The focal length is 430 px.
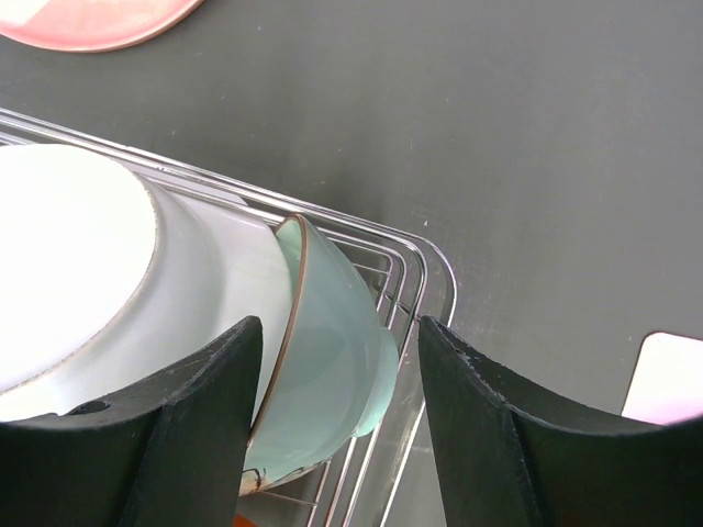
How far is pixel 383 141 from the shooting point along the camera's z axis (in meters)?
0.258

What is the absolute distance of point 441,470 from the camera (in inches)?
4.53

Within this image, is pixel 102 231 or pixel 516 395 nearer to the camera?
pixel 516 395

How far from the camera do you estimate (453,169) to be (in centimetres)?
25.9

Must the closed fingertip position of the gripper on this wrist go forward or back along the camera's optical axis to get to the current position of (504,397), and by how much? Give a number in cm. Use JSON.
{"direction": "back", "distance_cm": 6.8}

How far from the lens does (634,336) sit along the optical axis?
269 mm

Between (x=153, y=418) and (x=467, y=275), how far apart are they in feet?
0.741

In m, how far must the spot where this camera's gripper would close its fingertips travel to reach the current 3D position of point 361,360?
0.030

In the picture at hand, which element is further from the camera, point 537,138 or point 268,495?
point 268,495

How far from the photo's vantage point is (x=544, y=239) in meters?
0.263

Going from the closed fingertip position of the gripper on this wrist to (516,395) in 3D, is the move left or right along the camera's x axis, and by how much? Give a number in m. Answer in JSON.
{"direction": "right", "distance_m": 0.036}

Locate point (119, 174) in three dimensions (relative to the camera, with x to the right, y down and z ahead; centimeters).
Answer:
(-8.8, -3.5, 16.2)

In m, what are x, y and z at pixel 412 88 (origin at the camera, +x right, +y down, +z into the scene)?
(0.036, -0.106, 0.254)

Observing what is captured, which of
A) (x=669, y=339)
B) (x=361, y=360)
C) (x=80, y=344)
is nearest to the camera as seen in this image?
(x=80, y=344)

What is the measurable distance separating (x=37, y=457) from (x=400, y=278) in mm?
232

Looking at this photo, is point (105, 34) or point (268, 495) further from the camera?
point (268, 495)

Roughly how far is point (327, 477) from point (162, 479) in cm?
24.0

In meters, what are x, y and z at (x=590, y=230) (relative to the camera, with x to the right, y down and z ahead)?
(0.147, -0.023, 0.262)

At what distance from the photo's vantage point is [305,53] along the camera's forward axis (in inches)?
9.97

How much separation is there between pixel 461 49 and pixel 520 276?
140mm

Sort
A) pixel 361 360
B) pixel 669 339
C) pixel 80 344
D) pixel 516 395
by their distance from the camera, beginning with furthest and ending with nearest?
pixel 669 339
pixel 361 360
pixel 80 344
pixel 516 395

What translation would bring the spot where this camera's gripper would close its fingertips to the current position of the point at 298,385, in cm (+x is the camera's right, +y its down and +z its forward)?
(-1.5, 2.2, 0.4)

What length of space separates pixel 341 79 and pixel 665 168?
0.202 m

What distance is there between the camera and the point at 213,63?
25.5cm

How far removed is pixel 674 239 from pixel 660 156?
52 mm

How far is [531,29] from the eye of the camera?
0.819 feet

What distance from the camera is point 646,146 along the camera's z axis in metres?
0.256
